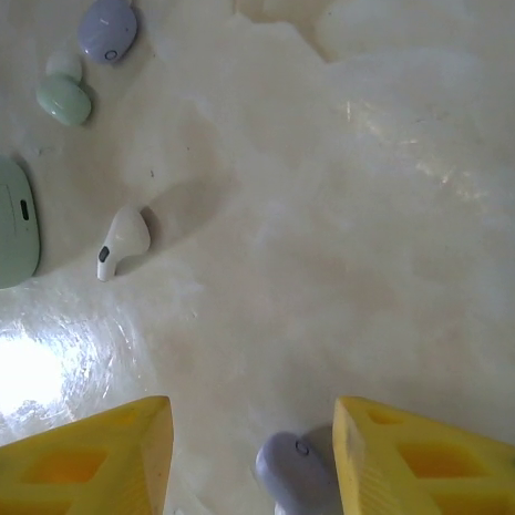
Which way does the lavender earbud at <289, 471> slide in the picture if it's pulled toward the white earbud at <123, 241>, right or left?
left
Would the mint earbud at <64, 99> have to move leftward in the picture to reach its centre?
no
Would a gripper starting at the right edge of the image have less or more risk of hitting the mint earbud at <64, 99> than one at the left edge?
less
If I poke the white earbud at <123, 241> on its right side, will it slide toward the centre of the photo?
no
